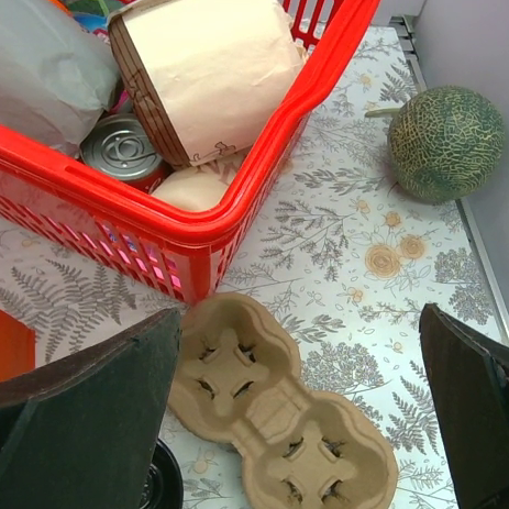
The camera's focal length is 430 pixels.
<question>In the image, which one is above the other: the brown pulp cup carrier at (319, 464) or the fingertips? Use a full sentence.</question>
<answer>The fingertips appear above the brown pulp cup carrier at (319, 464) in the image.</answer>
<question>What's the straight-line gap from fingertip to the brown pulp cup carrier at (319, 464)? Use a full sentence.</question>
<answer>The brown pulp cup carrier at (319, 464) lies roughly 254 mm from the fingertips.</answer>
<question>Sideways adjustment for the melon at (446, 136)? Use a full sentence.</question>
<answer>Relative to the jaws, the side-to-side position of the melon at (446, 136) is 137 mm to the right.</answer>
